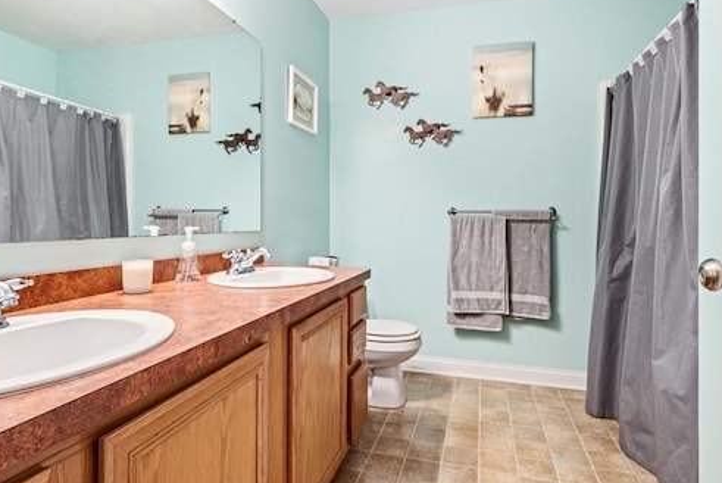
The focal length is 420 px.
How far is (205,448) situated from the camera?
743 millimetres

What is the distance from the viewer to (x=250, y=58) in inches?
73.5

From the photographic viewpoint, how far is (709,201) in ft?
3.50

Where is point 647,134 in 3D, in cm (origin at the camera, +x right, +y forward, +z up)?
(116, 170, 43)

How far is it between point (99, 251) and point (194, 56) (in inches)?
31.6

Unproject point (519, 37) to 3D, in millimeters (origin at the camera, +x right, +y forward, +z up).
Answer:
(968, 2560, 1242)

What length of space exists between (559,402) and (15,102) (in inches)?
103

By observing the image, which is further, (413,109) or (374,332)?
(413,109)

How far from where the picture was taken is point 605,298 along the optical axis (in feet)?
6.72

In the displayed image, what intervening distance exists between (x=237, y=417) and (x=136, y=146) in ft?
2.94

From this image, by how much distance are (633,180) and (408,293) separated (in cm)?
142

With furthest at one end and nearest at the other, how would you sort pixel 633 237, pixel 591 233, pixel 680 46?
pixel 591 233, pixel 633 237, pixel 680 46

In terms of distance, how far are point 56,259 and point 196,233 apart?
0.56 metres

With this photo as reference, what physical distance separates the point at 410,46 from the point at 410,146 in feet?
2.15

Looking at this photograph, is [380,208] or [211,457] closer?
[211,457]

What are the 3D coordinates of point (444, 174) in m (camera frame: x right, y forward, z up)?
(0.54, 2.68, 0.43)

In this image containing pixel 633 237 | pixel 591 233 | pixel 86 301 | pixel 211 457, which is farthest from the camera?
pixel 591 233

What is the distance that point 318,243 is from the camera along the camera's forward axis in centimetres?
273

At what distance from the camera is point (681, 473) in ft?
4.33

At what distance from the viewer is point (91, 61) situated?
1.13 m

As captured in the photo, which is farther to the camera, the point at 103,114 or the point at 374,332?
the point at 374,332

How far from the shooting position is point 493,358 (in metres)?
2.64

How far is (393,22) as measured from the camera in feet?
9.09
